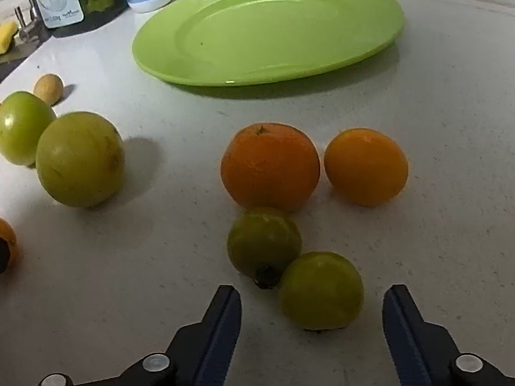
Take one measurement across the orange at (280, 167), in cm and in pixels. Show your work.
Actual size ≈ 4.1 cm
Edges: (220, 161), (319, 171)
Apparent size = √((319 - 220)² + (171 - 161)²) = 100 px
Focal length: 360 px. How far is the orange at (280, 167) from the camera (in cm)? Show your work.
Distance = focal length · actual size / apparent size = 360 · 4.1 / 100 = 14.8 cm
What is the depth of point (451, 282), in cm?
14.0
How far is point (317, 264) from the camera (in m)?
0.121
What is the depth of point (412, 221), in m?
0.160
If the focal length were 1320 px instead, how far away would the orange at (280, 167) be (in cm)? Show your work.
Distance = focal length · actual size / apparent size = 1320 · 4.1 / 100 = 54.1 cm
